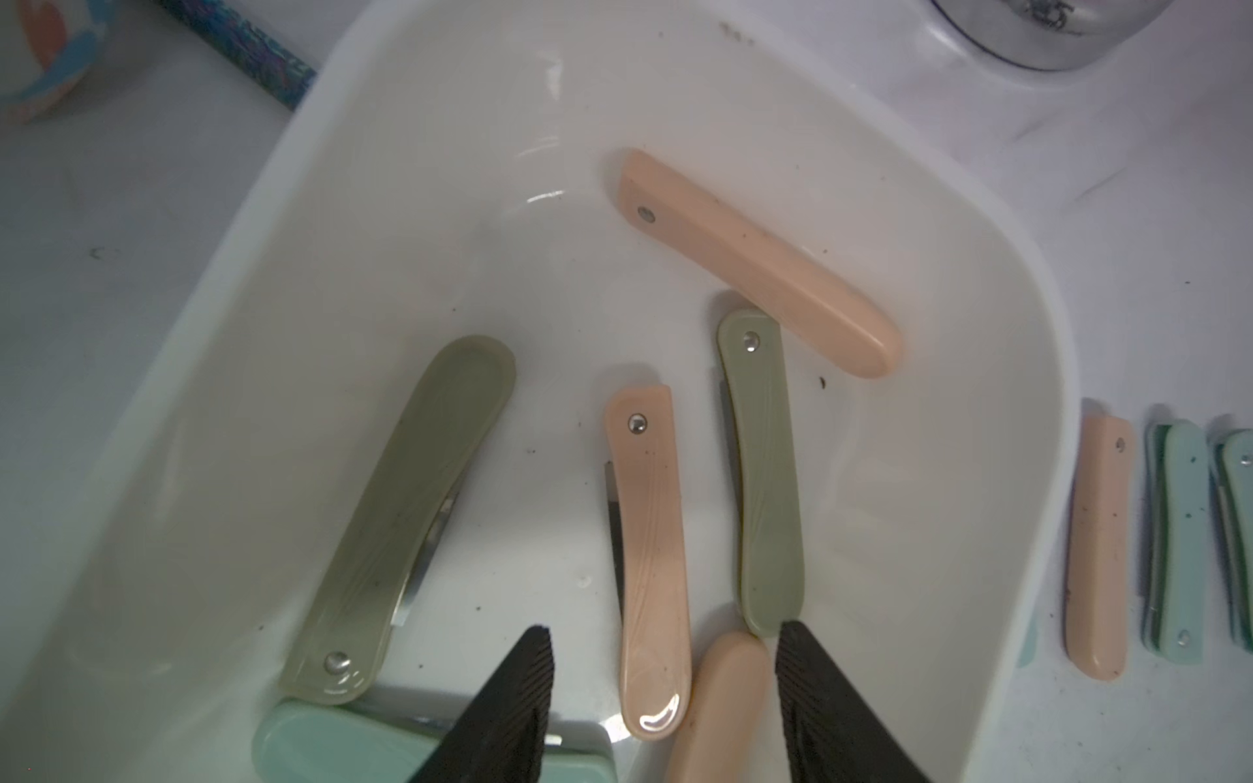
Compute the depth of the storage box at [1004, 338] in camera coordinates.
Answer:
10.9 centimetres.
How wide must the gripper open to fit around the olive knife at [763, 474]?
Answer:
2.0 centimetres.
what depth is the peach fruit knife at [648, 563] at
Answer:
13.1 centimetres.
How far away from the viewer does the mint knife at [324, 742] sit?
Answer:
11.1 centimetres.
